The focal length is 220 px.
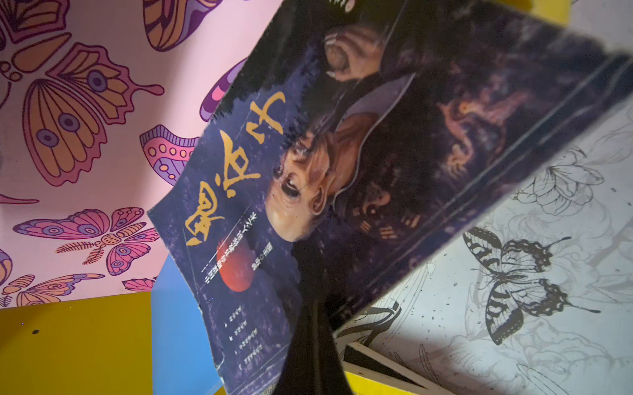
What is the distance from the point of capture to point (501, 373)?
0.17 meters

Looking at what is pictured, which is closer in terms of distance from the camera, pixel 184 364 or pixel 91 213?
pixel 184 364

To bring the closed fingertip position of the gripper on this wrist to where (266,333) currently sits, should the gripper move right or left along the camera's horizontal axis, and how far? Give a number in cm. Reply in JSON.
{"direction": "left", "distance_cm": 2.4}

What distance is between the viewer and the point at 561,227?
0.537 ft

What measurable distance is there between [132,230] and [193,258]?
40.6 centimetres

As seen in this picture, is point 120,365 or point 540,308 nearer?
point 540,308

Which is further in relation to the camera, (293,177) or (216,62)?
(216,62)

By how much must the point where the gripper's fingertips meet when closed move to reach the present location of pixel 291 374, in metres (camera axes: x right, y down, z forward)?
(-0.004, -0.003, -0.033)

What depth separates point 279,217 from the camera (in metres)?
0.12

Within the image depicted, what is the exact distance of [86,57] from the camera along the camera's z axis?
24.7 cm

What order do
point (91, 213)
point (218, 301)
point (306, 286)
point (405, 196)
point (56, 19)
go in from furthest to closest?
1. point (91, 213)
2. point (56, 19)
3. point (218, 301)
4. point (306, 286)
5. point (405, 196)

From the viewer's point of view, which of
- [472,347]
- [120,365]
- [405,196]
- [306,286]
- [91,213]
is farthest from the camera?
[91,213]

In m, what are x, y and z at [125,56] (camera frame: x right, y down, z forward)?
(-0.216, -0.149, 0.259)

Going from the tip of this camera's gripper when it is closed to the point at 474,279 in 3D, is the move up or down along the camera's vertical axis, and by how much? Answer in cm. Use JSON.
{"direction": "down", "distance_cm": 2.1}

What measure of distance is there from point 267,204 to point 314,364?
78 millimetres

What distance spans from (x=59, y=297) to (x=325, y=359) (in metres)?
0.78

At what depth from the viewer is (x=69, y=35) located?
0.753ft

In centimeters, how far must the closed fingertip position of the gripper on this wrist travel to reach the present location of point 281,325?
3.2

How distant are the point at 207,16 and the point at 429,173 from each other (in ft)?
1.01

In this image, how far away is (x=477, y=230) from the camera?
198 mm

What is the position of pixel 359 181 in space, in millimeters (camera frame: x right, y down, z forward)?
(20, -4, 94)

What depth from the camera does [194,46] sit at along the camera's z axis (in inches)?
10.85

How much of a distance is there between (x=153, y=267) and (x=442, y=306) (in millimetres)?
653

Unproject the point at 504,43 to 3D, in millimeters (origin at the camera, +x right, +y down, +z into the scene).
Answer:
(58, -42, 67)

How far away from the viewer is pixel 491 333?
18.2cm

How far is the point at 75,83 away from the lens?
10.21 inches

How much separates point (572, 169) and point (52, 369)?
1.878 feet
